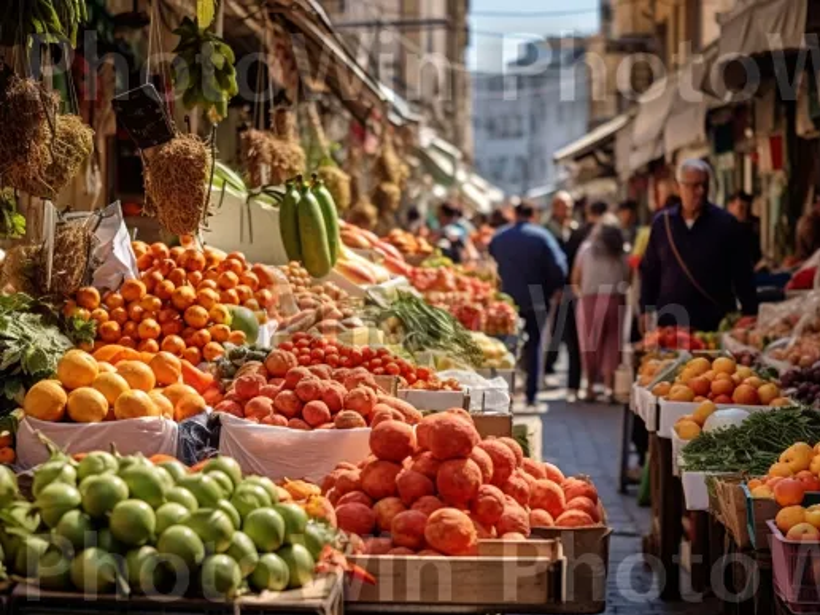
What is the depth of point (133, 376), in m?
6.090
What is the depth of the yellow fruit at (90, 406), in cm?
578.1
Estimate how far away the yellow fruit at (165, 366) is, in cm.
631.6
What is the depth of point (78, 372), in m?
5.918
